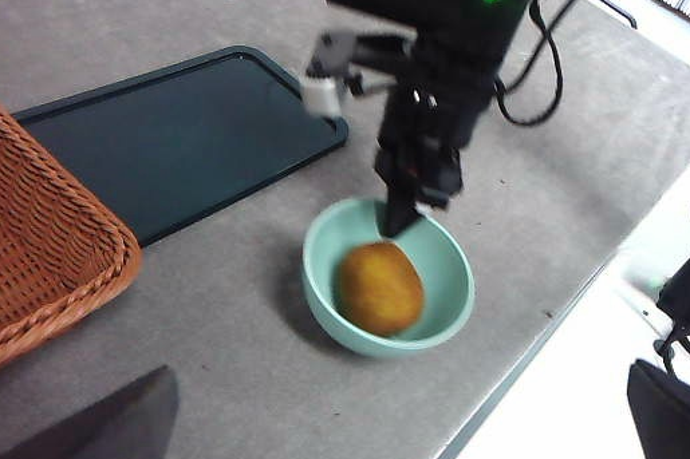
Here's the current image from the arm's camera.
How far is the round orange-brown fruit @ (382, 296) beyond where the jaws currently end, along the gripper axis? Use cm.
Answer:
27.1 cm
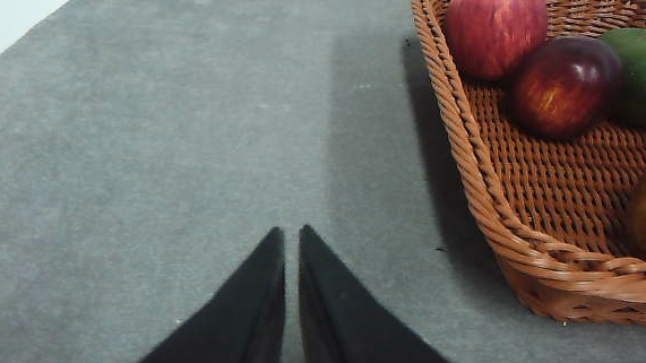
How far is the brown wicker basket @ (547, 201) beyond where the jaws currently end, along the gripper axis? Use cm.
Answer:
14.4 cm
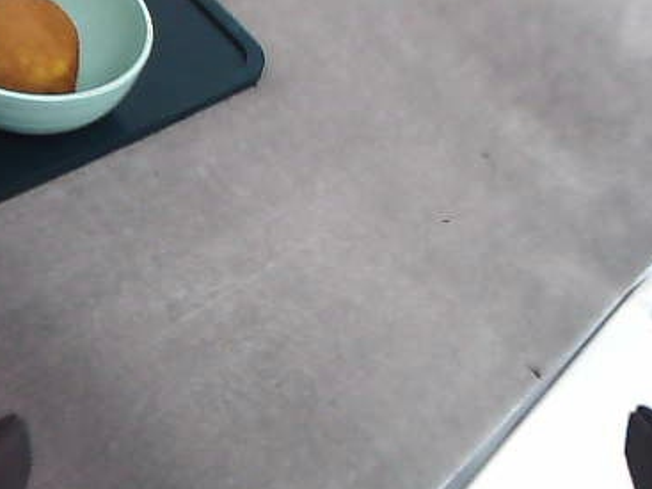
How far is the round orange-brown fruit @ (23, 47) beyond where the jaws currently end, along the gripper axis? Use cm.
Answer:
31.1 cm
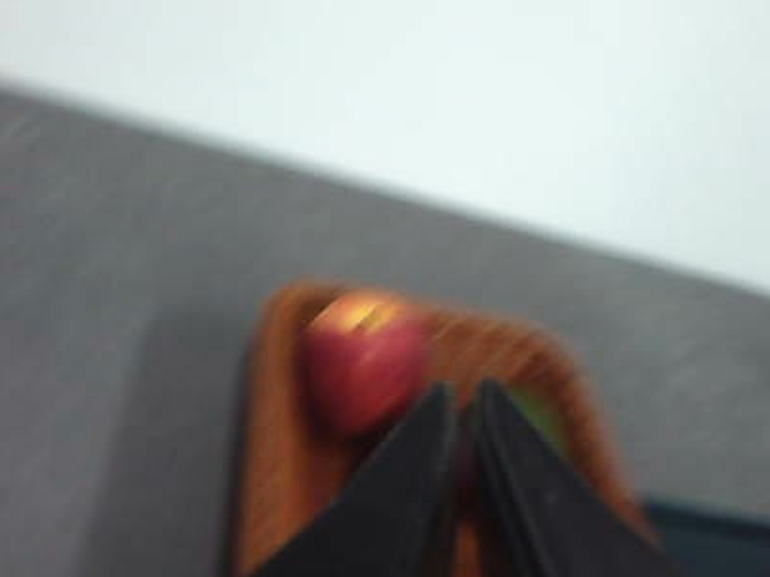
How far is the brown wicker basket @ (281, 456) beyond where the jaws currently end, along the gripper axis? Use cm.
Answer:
21.9 cm
